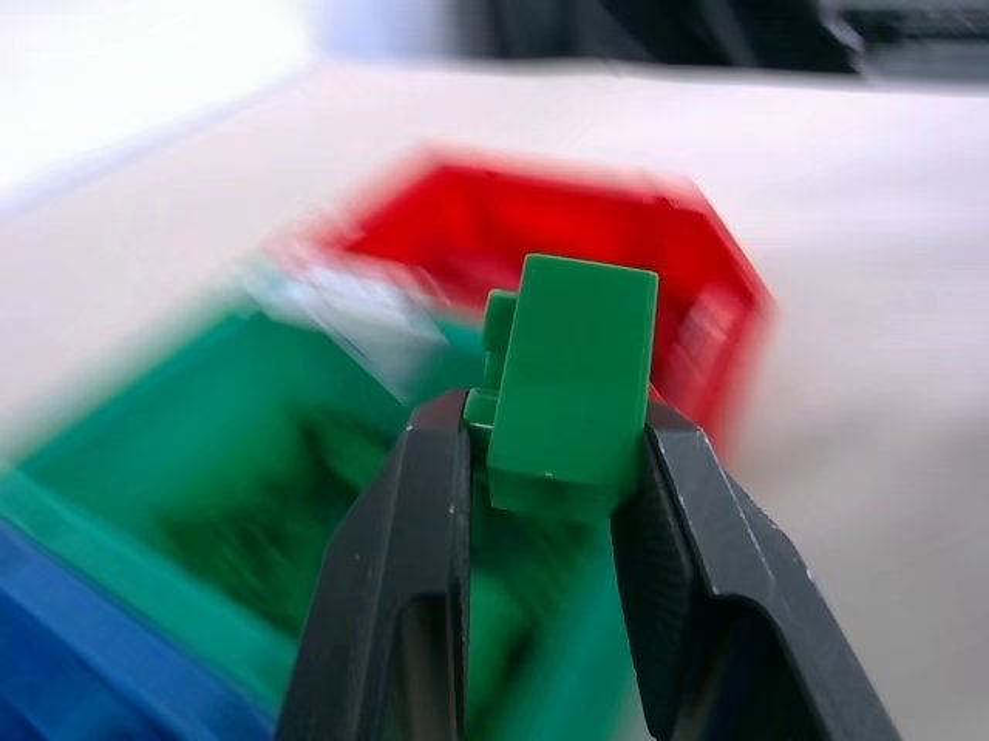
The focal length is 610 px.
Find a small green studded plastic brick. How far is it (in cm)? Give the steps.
Position in the image: (567, 386)
Opposite edges: (539, 516), (578, 259)
Apparent span = √((578 - 539)² + (516 - 259)²) = 260 px
Actual span ≈ 3.8 cm
Depth = focal length × actual span / apparent span = 610 × 3.8 / 260 = 8.9 cm
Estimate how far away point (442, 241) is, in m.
0.339
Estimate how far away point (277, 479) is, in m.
0.225
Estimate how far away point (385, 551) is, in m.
0.061
